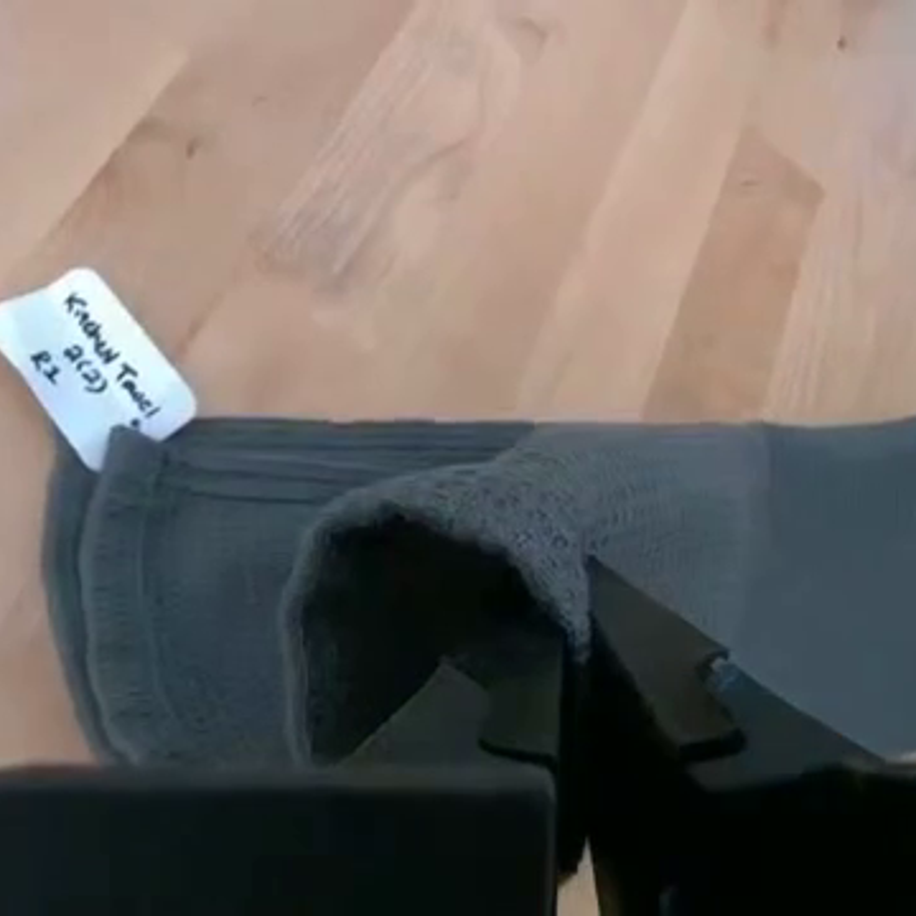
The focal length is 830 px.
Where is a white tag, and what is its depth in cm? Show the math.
Pixel: (87, 365)
Edges: (33, 292), (145, 437)
Size in the image = √((145 - 33)² + (437 - 292)²) = 183 px
True size ≈ 4.9 cm
Distance = focal length · true size / size in the image = 830 · 4.9 / 183 = 22.2 cm
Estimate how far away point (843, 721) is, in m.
0.296
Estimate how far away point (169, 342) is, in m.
0.233
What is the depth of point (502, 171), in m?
0.298
